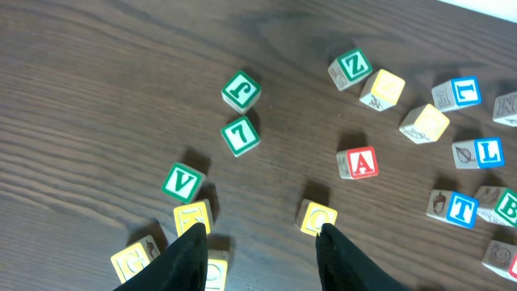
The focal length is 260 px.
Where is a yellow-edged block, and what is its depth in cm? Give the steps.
Location: (192, 213)
Edges: (175, 223), (211, 215)
Span in the image = sqrt((211 - 175)**2 + (223 - 215)**2) = 37 px
Real span ~ 3.4 cm
Depth = focal length * real span / span in the image = 260 * 3.4 / 37 = 23.9 cm
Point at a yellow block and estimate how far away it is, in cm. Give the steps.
Location: (431, 124)
Edges: (420, 114), (443, 131)
Span in the image = sqrt((443 - 420)**2 + (131 - 114)**2) = 29 px
Real span ~ 3.1 cm
Depth = focal length * real span / span in the image = 260 * 3.1 / 29 = 27.8 cm
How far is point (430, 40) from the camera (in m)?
0.316
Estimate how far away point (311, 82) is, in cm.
30.0
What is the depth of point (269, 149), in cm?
28.9
